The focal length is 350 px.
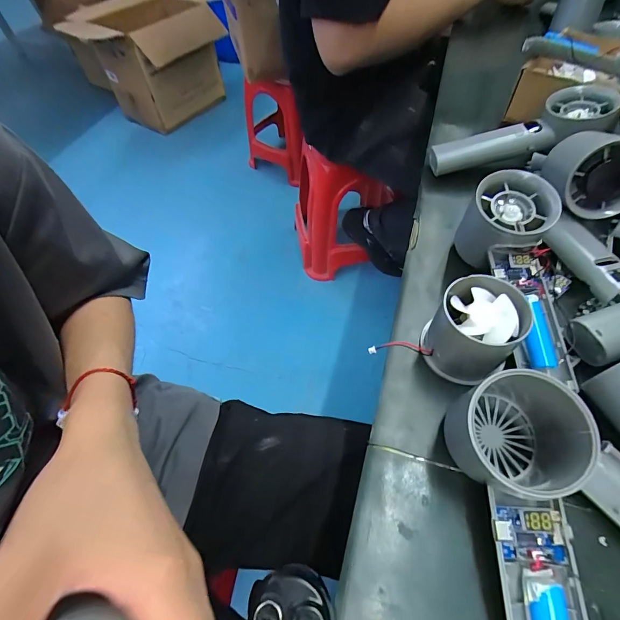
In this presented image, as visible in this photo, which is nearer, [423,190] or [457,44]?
[423,190]

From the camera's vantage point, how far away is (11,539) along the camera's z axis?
136 mm

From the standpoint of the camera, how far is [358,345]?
1.177 meters

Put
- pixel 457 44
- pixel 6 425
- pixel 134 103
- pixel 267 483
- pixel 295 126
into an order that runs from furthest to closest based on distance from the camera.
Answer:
1. pixel 134 103
2. pixel 295 126
3. pixel 457 44
4. pixel 267 483
5. pixel 6 425

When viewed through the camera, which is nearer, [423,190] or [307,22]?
[423,190]

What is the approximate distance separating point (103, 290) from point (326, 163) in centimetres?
75.5

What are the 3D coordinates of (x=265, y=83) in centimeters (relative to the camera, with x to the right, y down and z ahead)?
(-15.3, -78.2, 121.7)

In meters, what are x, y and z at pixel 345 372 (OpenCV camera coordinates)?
(0.119, 0.209, 1.189)

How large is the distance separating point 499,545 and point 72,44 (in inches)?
102.12

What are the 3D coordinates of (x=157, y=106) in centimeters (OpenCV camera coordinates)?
(-68.9, -91.8, 159.5)

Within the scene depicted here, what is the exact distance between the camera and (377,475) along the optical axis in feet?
0.692

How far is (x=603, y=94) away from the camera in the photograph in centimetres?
31.7

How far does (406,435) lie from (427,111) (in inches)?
27.83

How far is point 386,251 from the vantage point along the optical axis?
104.4cm

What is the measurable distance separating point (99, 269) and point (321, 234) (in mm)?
927

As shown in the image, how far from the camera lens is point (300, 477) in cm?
30.9

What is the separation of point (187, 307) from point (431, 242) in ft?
3.155

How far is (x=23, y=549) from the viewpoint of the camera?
0.135 meters

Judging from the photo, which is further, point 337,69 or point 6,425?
point 337,69

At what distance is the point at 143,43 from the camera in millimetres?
1367

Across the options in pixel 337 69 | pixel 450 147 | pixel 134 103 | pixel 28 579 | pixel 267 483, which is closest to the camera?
pixel 28 579

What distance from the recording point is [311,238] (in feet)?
3.943

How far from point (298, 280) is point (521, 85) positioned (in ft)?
3.342
